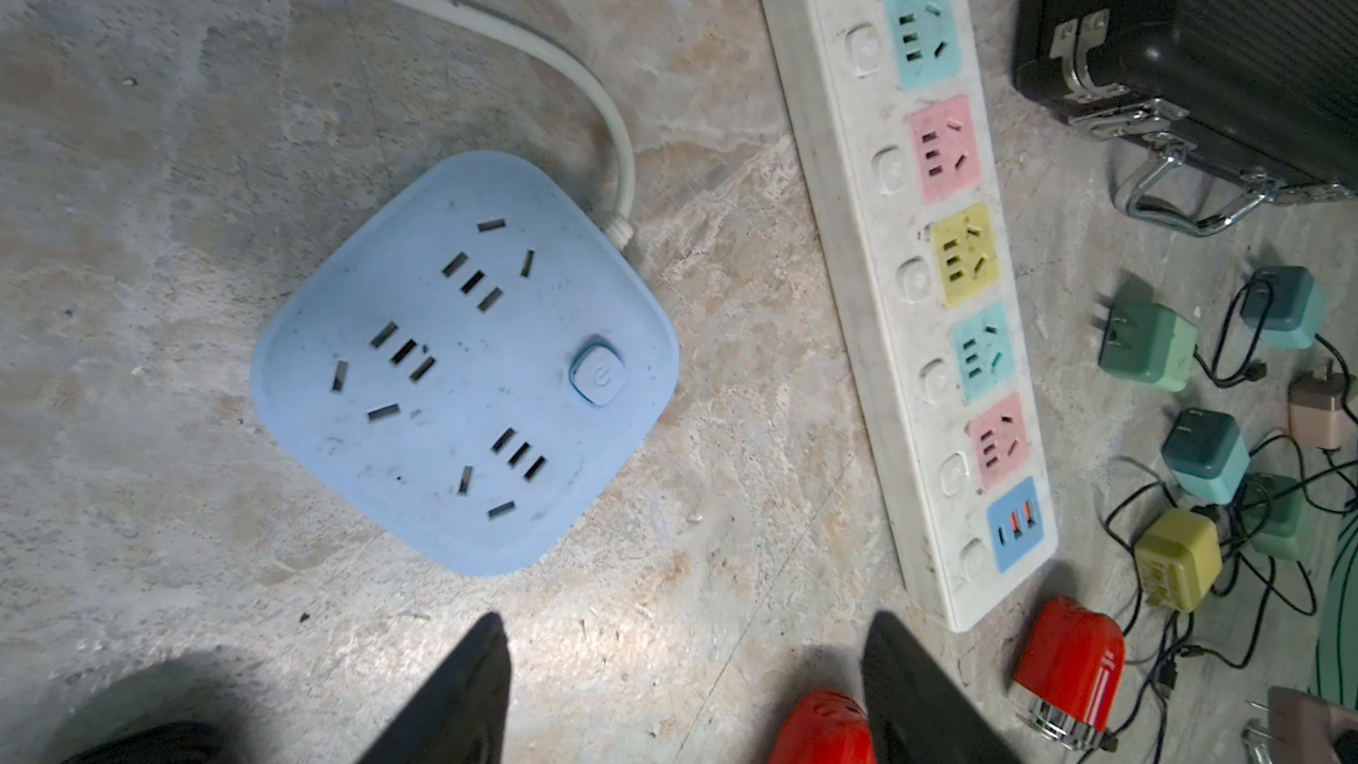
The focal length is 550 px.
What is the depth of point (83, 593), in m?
0.147
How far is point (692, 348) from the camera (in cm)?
21.6
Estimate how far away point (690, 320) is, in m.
0.215
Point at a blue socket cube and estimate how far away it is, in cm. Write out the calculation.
Location: (465, 364)
Opposite edges: (342, 244), (606, 487)
Size in pixels = sqrt((606 - 342)^2 + (487 - 244)^2) = 359 px
Real size ≈ 9.8 cm
Depth = focal length * real size / size in pixels = 550 * 9.8 / 359 = 15.0 cm
